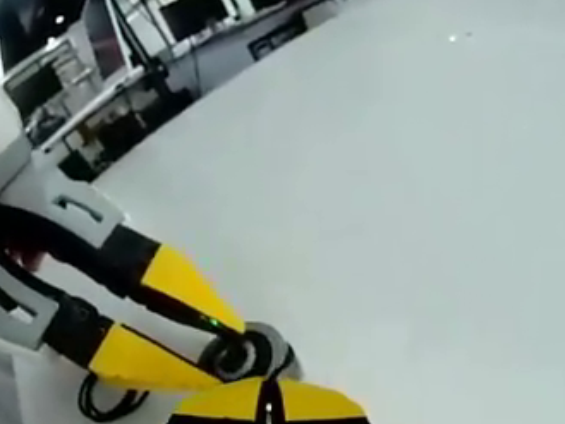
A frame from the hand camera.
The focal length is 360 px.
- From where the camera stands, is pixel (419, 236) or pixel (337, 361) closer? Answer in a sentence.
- It's pixel (337, 361).
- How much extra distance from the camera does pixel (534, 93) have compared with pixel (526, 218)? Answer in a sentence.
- It's 76 mm deeper.
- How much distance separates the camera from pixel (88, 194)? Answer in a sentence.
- It's roughly 145 mm from the lens.
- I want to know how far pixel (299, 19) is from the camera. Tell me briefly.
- Close to 2032 mm.
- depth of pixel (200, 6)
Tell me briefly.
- Looks like 2321 mm.
